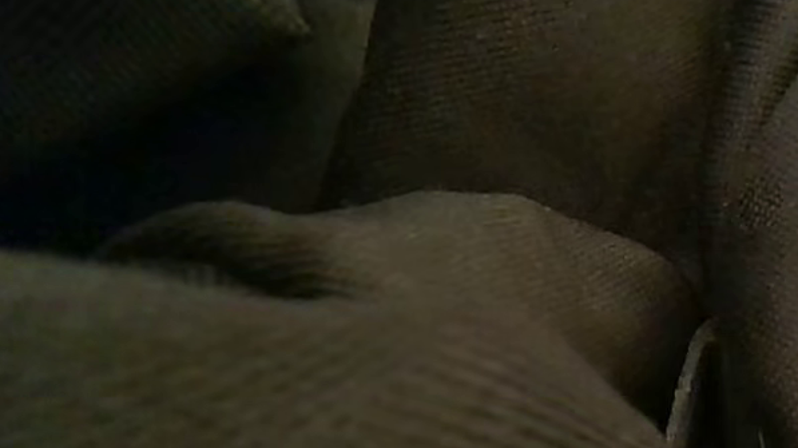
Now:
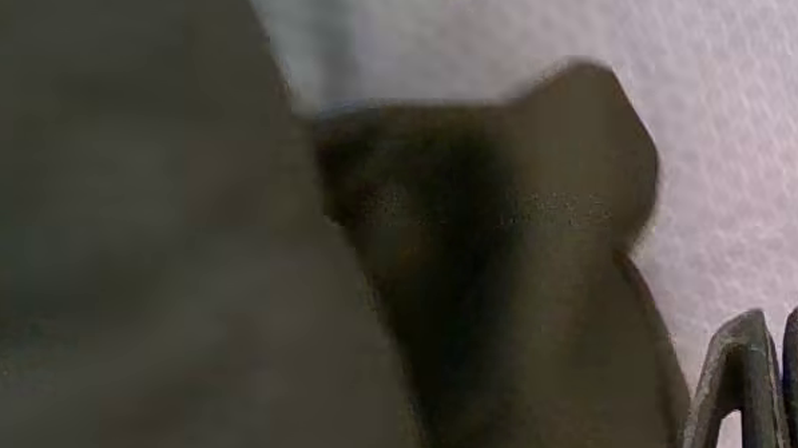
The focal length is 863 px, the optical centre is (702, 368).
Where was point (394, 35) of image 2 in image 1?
out of view
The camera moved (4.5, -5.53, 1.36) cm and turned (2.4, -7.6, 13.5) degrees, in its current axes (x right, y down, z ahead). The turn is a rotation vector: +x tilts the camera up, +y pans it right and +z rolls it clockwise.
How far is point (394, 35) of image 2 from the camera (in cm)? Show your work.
In image 1: out of view, so can't triangulate
Estimated depth: about 22.9 cm
